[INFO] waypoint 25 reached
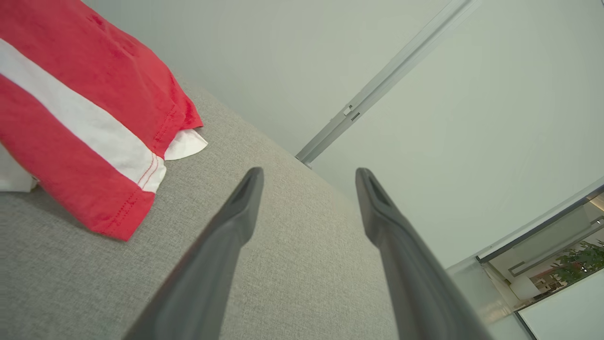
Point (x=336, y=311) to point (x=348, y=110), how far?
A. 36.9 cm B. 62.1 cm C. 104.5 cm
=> B. 62.1 cm
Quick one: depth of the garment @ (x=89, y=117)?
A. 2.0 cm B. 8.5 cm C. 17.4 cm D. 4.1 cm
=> C. 17.4 cm
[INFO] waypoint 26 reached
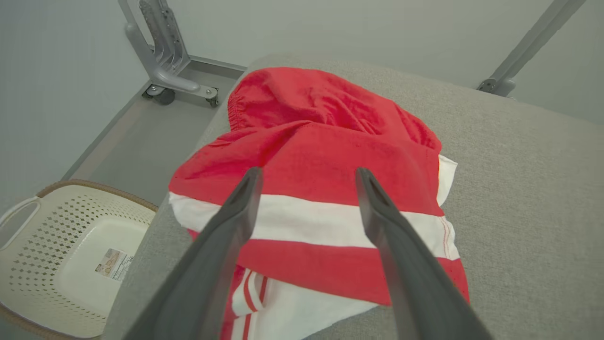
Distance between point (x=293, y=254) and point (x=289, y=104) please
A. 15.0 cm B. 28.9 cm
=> A. 15.0 cm
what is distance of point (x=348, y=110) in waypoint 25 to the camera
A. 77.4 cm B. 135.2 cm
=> A. 77.4 cm
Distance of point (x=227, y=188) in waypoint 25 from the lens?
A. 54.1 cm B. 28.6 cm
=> B. 28.6 cm
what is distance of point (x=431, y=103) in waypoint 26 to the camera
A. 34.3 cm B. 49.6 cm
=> A. 34.3 cm
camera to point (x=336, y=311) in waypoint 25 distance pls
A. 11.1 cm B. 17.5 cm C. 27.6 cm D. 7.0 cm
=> C. 27.6 cm
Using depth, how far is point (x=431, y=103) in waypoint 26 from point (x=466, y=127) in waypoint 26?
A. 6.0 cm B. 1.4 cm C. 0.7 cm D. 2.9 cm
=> A. 6.0 cm
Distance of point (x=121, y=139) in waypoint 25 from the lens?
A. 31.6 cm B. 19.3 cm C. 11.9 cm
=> B. 19.3 cm
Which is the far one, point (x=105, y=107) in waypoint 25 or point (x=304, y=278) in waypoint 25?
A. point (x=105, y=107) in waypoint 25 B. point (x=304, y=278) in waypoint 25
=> B. point (x=304, y=278) in waypoint 25
